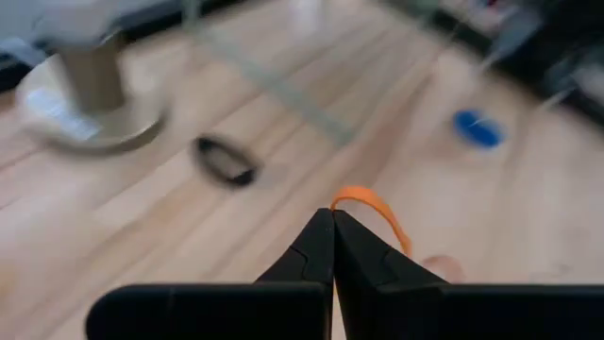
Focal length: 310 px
**Question:** depth from camera for point (x=101, y=91)
[A] 114 mm [B] 214 mm [C] 61 mm [D] 33 mm
**Answer:** [B] 214 mm

**Question:** Tell me how far into the scene point (x=343, y=263) sits, measured from the camera.
[A] 8 mm [B] 37 mm [C] 17 mm [D] 80 mm
**Answer:** [D] 80 mm

**Question:** Of point (x=485, y=97) and point (x=17, y=226), which has the smaller depth?
[A] point (x=17, y=226) [B] point (x=485, y=97)
**Answer:** [A] point (x=17, y=226)

**Question:** What distance separates point (x=432, y=54) from point (x=343, y=263)?
[A] 460 mm [B] 248 mm [C] 1589 mm [D] 855 mm
**Answer:** [A] 460 mm

